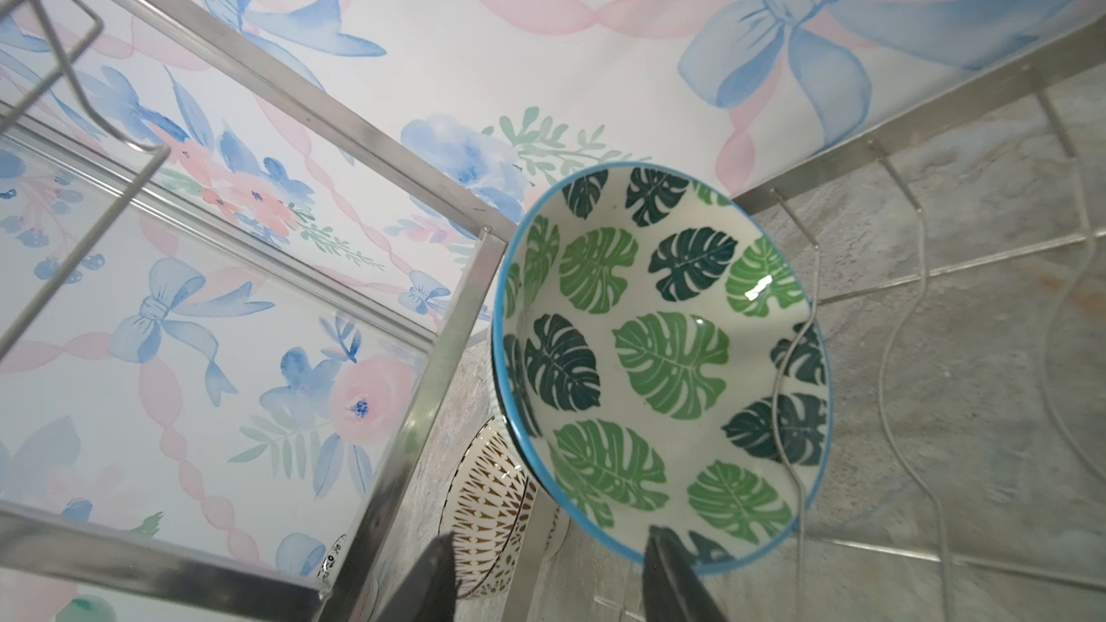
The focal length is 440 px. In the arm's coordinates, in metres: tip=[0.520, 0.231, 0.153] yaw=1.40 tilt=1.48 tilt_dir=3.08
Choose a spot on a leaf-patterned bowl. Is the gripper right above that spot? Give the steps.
Leaf-patterned bowl: pixel (651, 305)
Going straight down, the gripper lands at: (544, 560)
Offset right in the image ≈ 0.018 m
Offset up in the image ≈ 0.109 m
Image right, in the arm's axes = (cos(yaw), sin(yaw)) = (cos(1.40), sin(1.40)) = (0.170, 0.985)
Image up, in the arm's axes = (-sin(yaw), cos(yaw)) = (-0.985, 0.170)
Move = offset right * image right + offset up * image up = 0.018 * (0.170, 0.985) + 0.109 * (-0.985, 0.170) = (-0.104, 0.036) m
New position = tip + move = (0.520, 0.231) + (-0.104, 0.036) = (0.416, 0.267) m
Distance to move = sqrt((-0.104)^2 + 0.036^2) = 0.110 m
Lined up (within 0.02 m)? 0.110 >= 0.02, so no
